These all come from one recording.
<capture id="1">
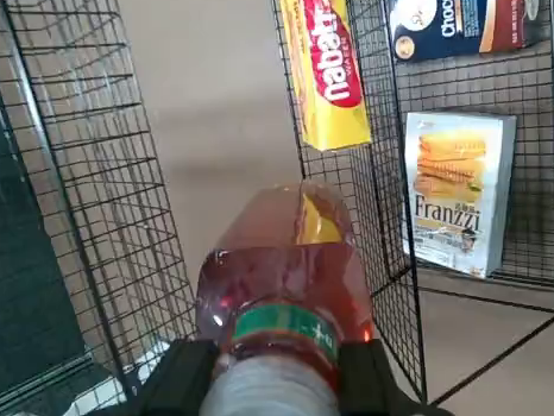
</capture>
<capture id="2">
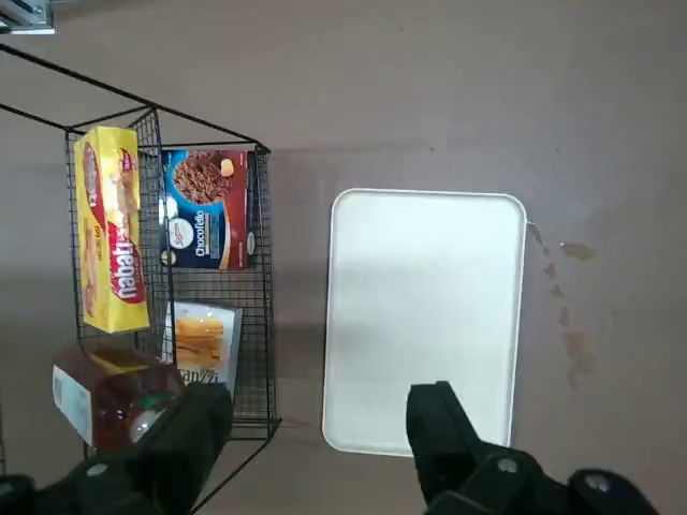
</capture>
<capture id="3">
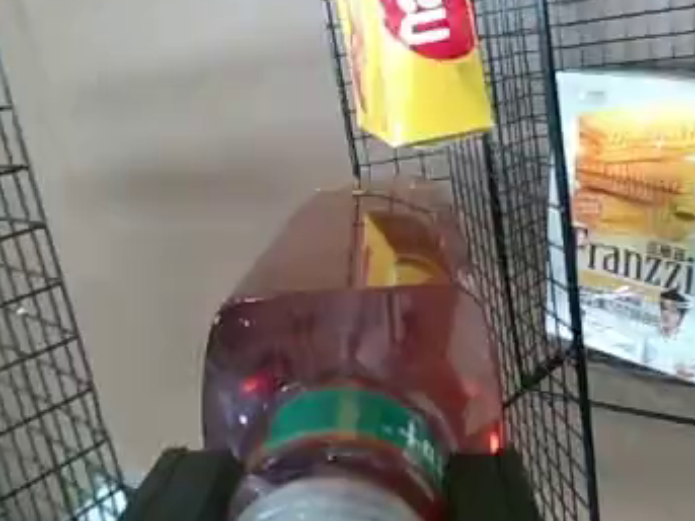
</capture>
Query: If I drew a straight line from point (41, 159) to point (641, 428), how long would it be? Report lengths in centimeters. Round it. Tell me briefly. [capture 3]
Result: Best guess: 76 cm.
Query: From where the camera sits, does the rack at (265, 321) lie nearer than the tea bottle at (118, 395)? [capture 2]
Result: no
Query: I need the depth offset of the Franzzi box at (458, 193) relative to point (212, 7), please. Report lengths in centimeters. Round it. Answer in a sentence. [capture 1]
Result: Depth difference is -25 cm.
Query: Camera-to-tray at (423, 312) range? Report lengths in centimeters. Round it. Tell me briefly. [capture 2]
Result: Looks like 59 cm.
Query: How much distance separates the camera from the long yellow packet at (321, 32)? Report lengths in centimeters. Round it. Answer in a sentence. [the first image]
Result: It's roughly 30 cm from the lens.
